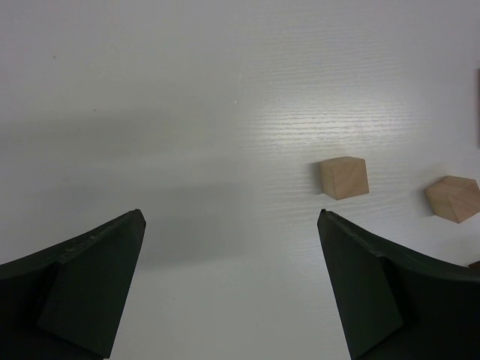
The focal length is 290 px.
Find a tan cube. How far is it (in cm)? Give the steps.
Position in the image: (343, 179)
Endpoints: (321, 180), (366, 175)
Apparent span = √((366 − 321)² + (180 − 175)²) = 45 px
Physical span ≈ 3.8 cm
Depth = focal length × physical span / apparent span = 290 × 3.8 / 45 = 24.5 cm
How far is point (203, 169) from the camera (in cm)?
25.9
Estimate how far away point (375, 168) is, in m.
0.27
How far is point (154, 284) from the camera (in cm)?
27.0
